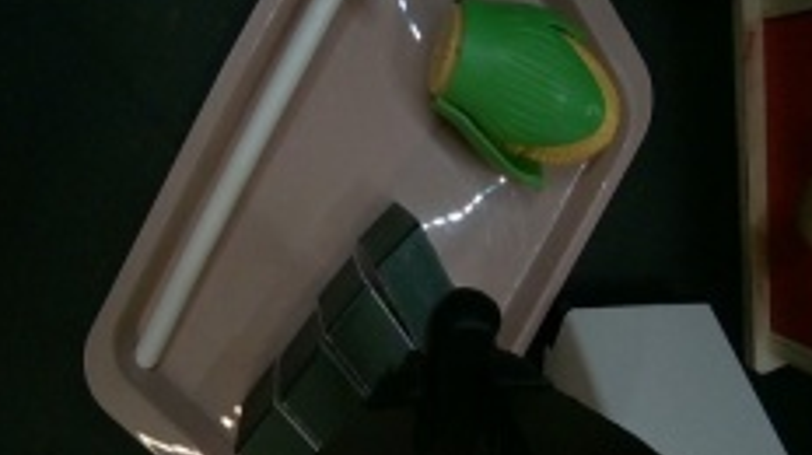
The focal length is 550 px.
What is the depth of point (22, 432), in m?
0.24
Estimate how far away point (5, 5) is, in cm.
20.6
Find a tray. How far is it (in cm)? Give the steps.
Position in the image: (358, 131)
Opposite edges: (207, 99), (552, 292)
Apparent size = √((552 - 207)² + (292 - 99)²) = 395 px
Physical size ≈ 16.5 cm
Distance = focal length · physical size / apparent size = 550 · 16.5 / 395 = 23.0 cm
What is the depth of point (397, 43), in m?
0.24
